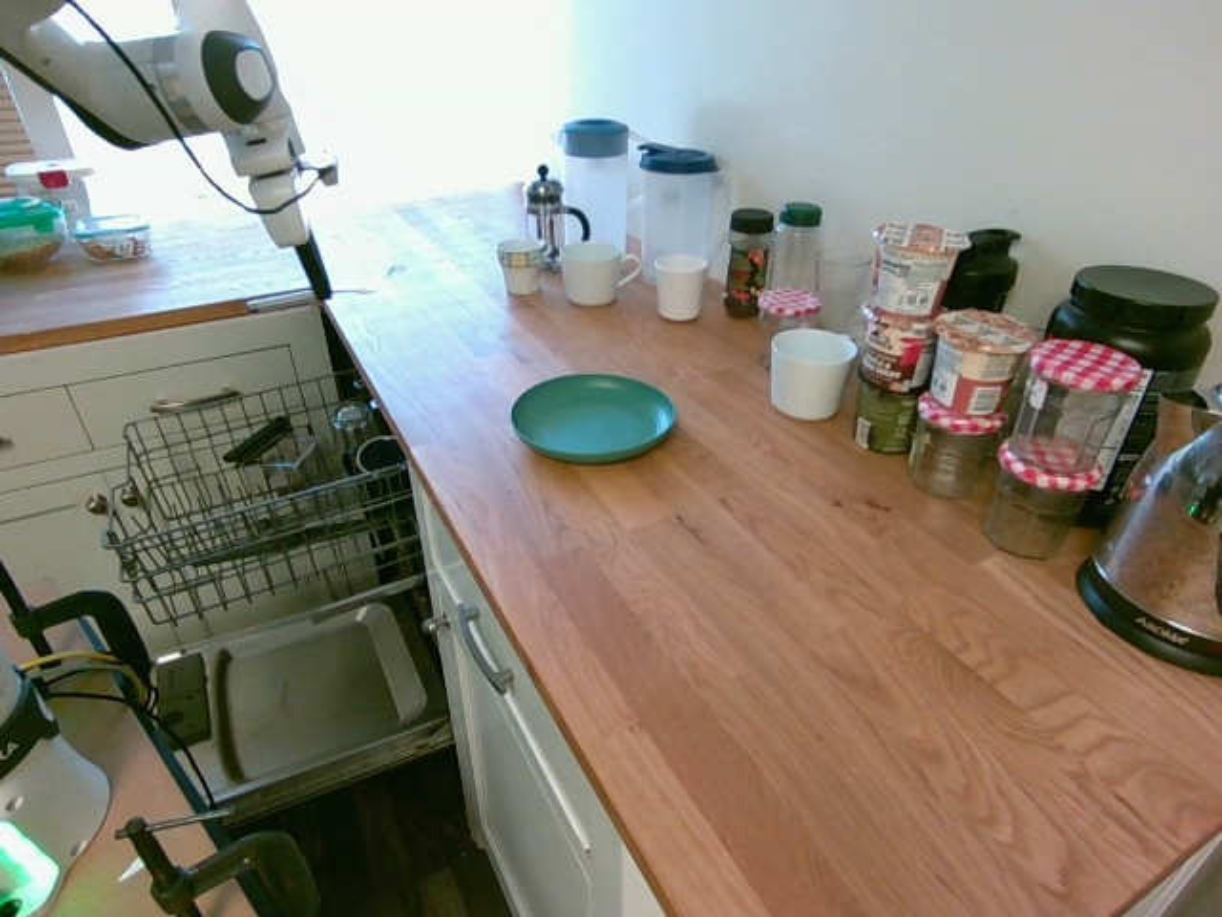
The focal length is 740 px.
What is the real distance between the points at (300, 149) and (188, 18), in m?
0.160
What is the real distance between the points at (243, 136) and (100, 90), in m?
0.141
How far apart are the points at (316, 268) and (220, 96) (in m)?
0.250
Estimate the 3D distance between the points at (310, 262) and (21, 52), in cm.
35.0
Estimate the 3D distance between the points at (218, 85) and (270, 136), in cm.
11.2
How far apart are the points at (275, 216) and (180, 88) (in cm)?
14.8
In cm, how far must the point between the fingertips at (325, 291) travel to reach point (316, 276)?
3.1
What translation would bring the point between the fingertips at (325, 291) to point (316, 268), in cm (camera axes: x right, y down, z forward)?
0.1, -2.2, -3.4
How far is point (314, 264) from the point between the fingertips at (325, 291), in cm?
4.6
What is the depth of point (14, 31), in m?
0.584
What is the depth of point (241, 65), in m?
0.735
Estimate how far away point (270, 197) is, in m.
0.818
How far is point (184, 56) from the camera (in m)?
0.707
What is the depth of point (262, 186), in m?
0.815
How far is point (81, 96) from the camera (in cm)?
69.9
